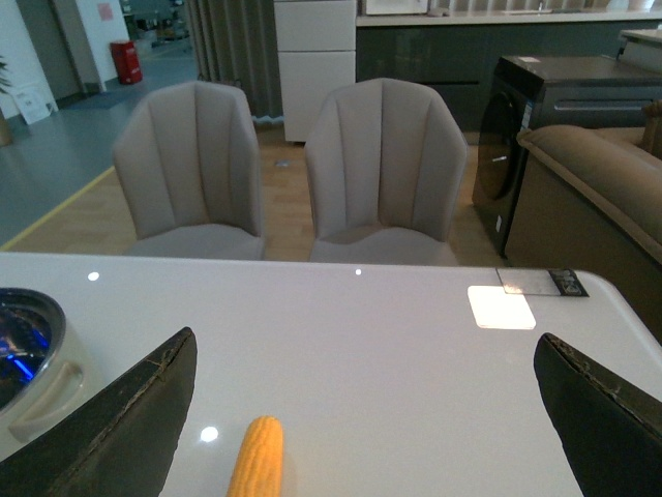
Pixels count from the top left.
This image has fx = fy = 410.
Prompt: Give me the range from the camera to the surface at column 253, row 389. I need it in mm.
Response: It's roughly 515 mm from the lens.

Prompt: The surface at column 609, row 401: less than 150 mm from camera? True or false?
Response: true

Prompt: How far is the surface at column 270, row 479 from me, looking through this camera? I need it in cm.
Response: It's roughly 37 cm from the lens.

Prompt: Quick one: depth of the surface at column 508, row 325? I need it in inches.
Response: 24 in.

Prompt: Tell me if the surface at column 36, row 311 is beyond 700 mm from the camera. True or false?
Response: false

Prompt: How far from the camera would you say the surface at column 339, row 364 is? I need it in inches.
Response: The camera is 22 in from the surface at column 339, row 364.

